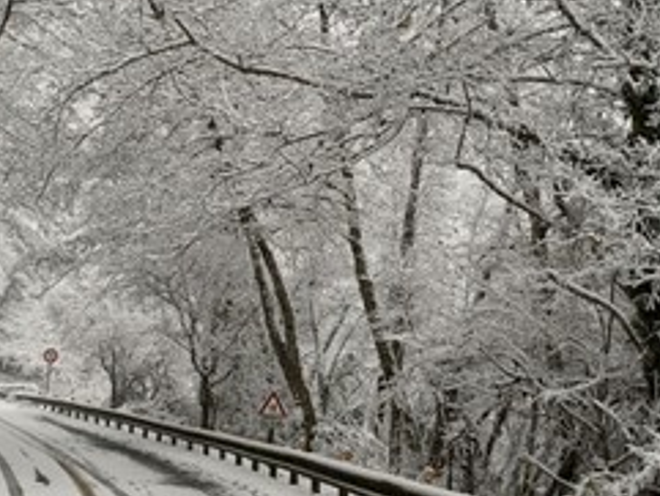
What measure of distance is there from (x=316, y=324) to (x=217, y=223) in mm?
10026

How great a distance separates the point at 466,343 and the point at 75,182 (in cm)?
824

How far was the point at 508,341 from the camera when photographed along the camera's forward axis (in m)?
14.9

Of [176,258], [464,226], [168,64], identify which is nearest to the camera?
[168,64]

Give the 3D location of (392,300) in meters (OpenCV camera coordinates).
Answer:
(1.25, 1.02, 20.35)

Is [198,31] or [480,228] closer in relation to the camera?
[198,31]

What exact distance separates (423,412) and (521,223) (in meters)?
4.53

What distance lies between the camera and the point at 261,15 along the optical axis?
16.5 m

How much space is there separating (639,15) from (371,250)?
633 inches

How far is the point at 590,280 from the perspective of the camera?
42.5ft

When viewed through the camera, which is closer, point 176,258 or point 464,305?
point 464,305

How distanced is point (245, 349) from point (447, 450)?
1086 cm

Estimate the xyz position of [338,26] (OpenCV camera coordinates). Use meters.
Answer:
(0.11, -3.22, 14.03)

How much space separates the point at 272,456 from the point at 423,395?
293 centimetres

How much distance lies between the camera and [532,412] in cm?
1635

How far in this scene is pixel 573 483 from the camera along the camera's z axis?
14.3 metres

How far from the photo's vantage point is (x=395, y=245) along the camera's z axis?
22.3m

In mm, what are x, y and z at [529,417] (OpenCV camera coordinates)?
(3554, 2996, 18337)

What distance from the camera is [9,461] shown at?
19717 millimetres

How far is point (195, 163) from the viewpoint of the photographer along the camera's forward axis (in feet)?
55.6

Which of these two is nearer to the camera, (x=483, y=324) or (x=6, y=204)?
(x=483, y=324)

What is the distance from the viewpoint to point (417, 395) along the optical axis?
713 inches

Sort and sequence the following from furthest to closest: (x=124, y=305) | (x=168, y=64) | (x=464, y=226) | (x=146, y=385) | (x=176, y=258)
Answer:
(x=146, y=385) → (x=124, y=305) → (x=464, y=226) → (x=176, y=258) → (x=168, y=64)
